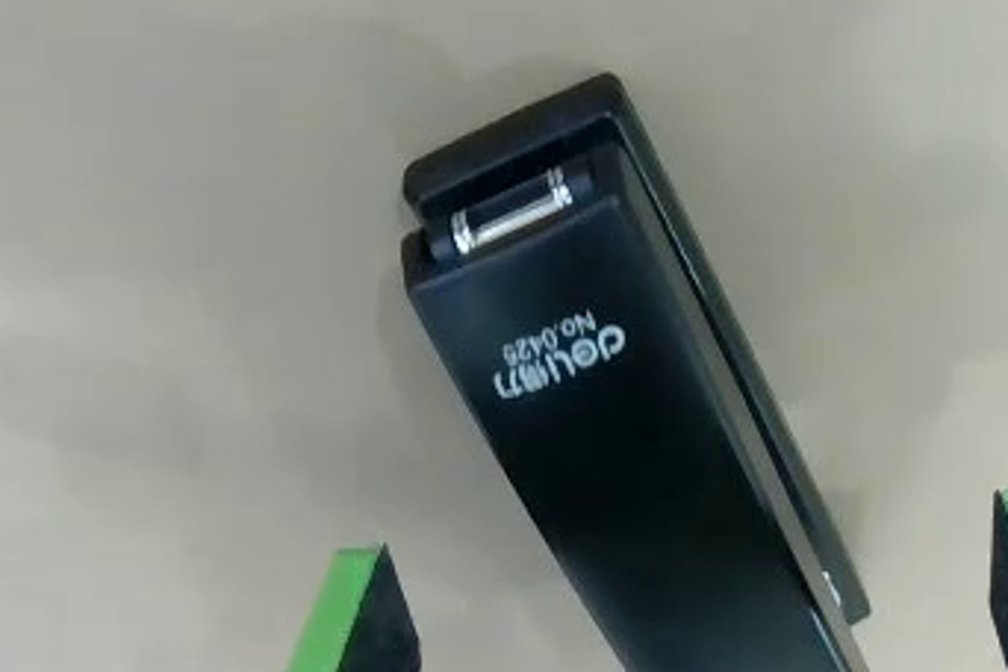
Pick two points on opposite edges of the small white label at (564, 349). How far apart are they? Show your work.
Actual span ≈ 1.6 cm
Edges: (492, 381), (617, 327)
Span in the image = √((617 - 492)² + (381 - 327)²) = 136 px
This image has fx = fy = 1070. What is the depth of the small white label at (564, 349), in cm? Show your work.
Distance from the camera = focal length · actual span / span in the image = 1070 · 1.6 / 136 = 12.6 cm
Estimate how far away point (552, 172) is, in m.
0.126
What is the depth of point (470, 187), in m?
0.135
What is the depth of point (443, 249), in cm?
12.4
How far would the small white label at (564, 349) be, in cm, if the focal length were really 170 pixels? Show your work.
Distance from the camera = focal length · actual span / span in the image = 170 · 1.6 / 136 = 2.0 cm
